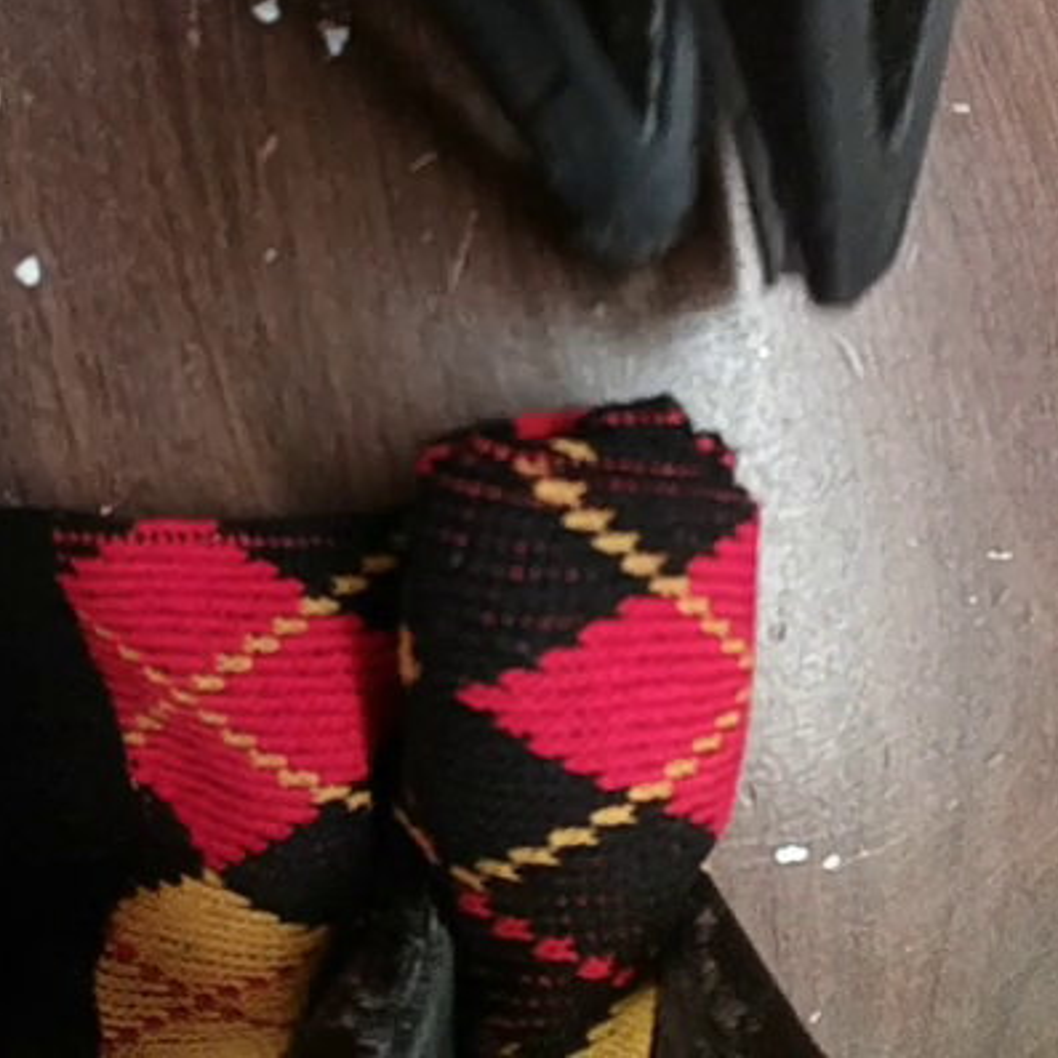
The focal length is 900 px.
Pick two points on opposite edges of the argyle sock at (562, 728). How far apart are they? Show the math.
Real size ≈ 3.2 cm
Edge pixels: (406, 728), (744, 728)
Apparent size = 744 - 406 = 338 px
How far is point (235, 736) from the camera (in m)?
0.084
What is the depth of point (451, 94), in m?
0.100
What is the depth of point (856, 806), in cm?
11.4
